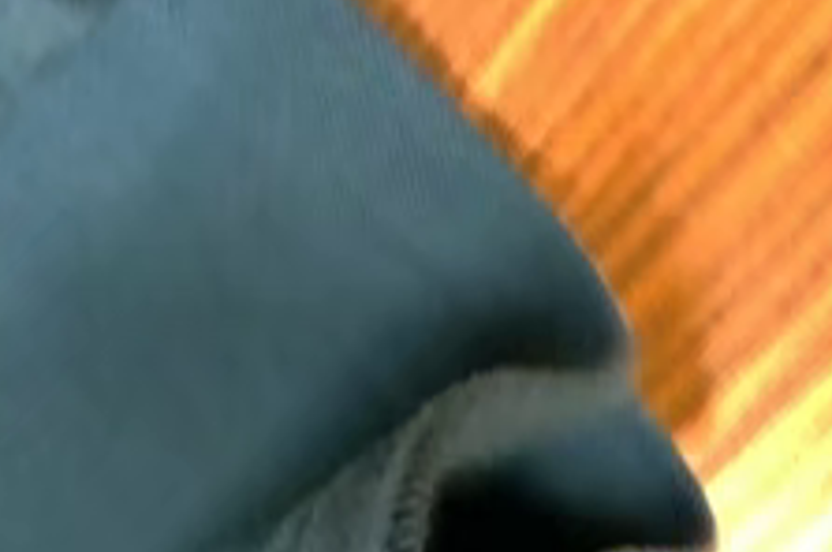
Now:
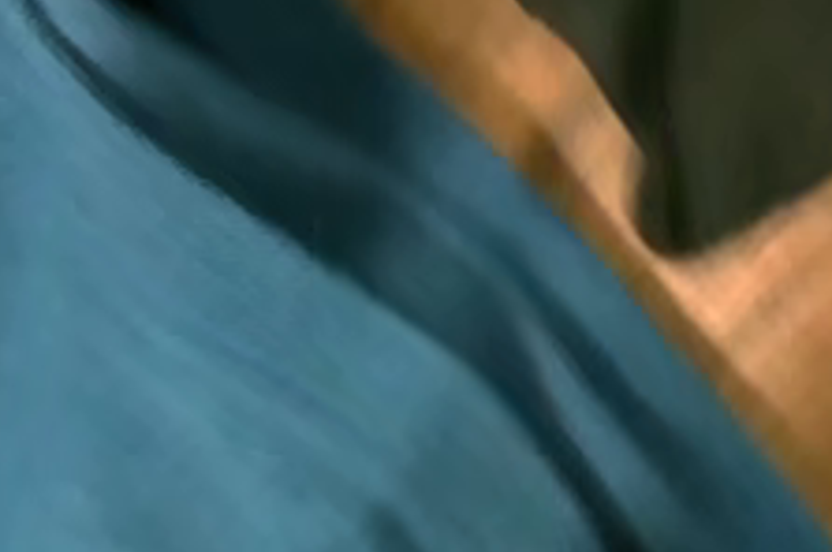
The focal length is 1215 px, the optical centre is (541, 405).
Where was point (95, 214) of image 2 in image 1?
out of view
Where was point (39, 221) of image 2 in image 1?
out of view
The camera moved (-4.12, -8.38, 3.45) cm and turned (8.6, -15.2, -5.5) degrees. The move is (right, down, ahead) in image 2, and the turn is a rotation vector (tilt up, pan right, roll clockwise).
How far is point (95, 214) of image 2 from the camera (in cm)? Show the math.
Same point in image 1: out of view, so can't triangulate
Depth ≈ 14.9 cm
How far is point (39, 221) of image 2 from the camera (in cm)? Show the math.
Same point in image 1: out of view, so can't triangulate
Depth ≈ 15.5 cm
